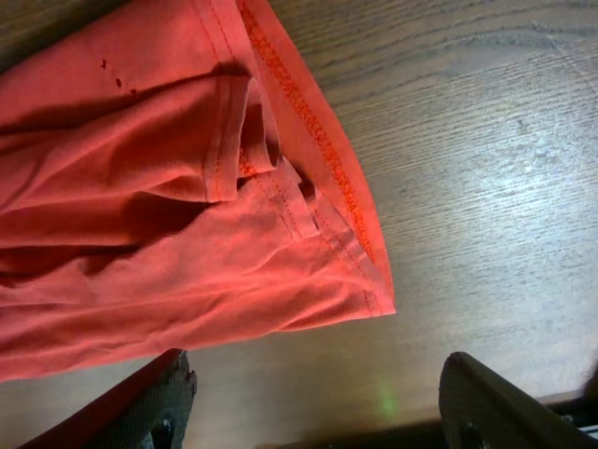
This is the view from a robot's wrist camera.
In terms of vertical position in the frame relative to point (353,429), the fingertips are further up.
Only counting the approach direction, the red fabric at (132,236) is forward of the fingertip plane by 113 mm.
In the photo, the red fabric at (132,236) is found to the left of the gripper.
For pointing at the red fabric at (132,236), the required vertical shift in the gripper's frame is down.
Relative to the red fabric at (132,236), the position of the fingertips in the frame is lower.
